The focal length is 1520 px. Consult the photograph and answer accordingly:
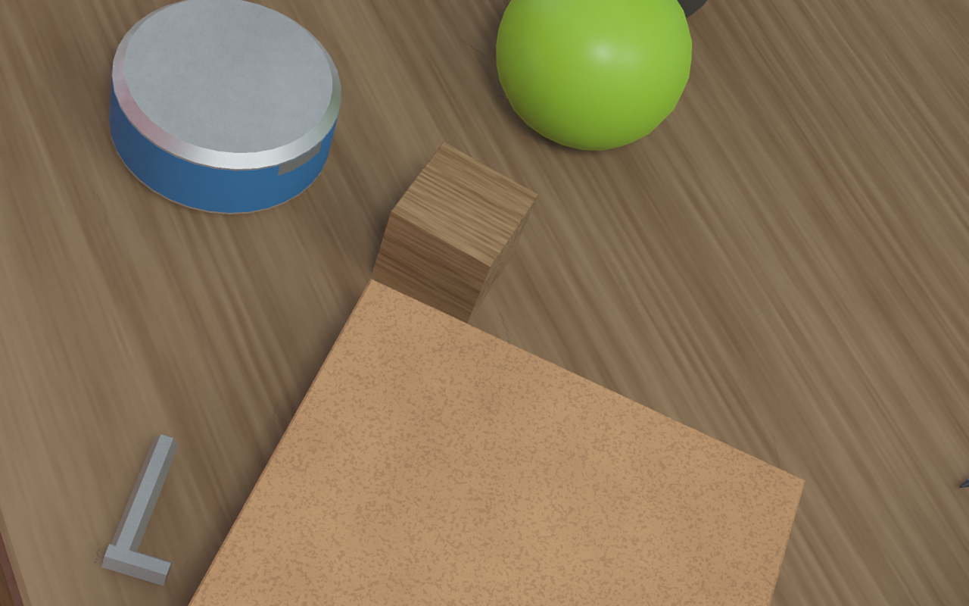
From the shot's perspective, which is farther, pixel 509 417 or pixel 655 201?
pixel 655 201

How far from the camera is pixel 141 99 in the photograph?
0.549 m

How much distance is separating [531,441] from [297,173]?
143 millimetres

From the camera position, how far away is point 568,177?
62.5cm

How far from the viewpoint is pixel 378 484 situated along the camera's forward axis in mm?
479

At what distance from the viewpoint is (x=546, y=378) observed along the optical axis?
1.695ft

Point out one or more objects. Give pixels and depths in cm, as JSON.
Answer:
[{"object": "hex key", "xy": [140, 516], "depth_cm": 48.9}]

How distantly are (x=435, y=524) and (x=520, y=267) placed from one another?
0.481 feet

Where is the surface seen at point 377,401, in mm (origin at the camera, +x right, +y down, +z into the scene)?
(-35, 32, 496)

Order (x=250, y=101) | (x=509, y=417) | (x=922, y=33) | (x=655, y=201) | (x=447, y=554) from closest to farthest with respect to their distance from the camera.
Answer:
(x=447, y=554)
(x=509, y=417)
(x=250, y=101)
(x=655, y=201)
(x=922, y=33)

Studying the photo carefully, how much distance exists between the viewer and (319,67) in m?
0.579

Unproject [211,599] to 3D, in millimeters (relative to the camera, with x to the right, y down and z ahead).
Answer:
(-80, 87, 444)

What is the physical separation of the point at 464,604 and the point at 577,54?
223 millimetres

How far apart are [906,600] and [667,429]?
11.5 cm

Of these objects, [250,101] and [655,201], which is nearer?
[250,101]

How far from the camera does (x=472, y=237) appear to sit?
0.543 metres

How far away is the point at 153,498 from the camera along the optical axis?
1.625 ft

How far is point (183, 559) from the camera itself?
1.614 ft
